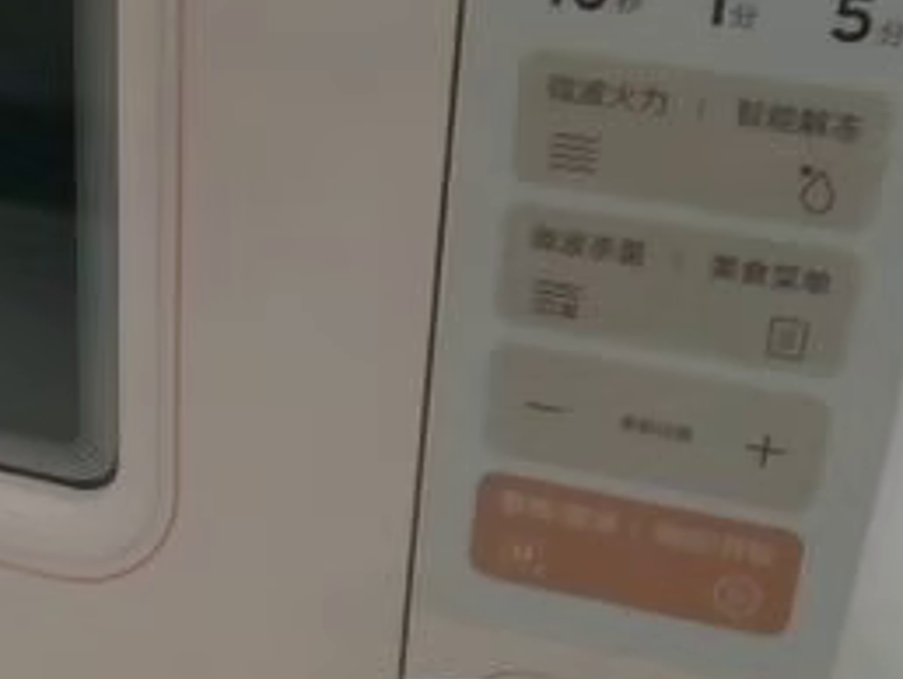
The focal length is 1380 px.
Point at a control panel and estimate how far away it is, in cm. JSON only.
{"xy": [712, 148], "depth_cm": 22.0}
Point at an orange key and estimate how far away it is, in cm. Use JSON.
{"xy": [649, 558], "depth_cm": 24.9}
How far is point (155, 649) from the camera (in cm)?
29.2
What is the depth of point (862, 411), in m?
0.228
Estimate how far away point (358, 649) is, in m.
0.275
